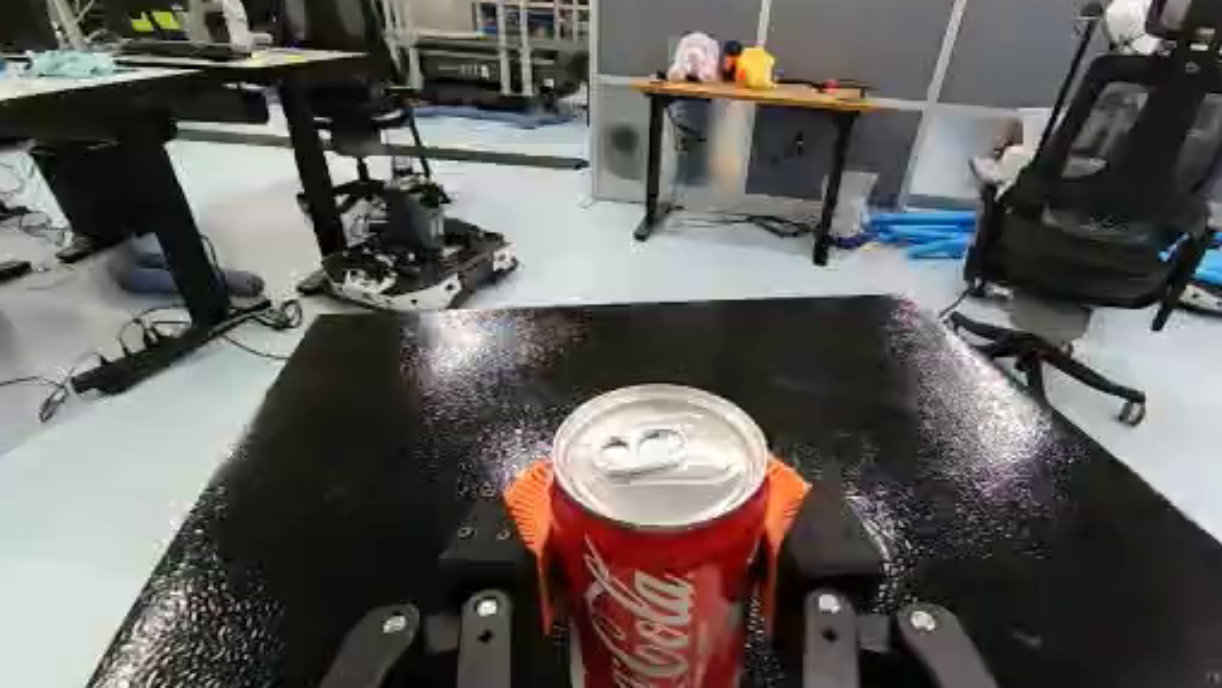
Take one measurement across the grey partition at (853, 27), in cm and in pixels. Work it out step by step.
Real size ≈ 77.5 cm
Edge pixels: (770, 14), (940, 42)
Size in the image = sqrt((940 - 770)^2 + (42 - 14)^2) = 172 px
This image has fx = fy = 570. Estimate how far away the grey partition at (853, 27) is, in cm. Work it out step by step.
Distance = focal length * real size / size in the image = 570 * 77.5 / 172 = 256.8 cm
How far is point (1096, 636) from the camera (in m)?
0.222
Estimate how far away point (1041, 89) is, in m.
2.613
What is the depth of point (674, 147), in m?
3.092
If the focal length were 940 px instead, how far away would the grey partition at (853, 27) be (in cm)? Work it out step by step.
Distance = focal length * real size / size in the image = 940 * 77.5 / 172 = 423.5 cm
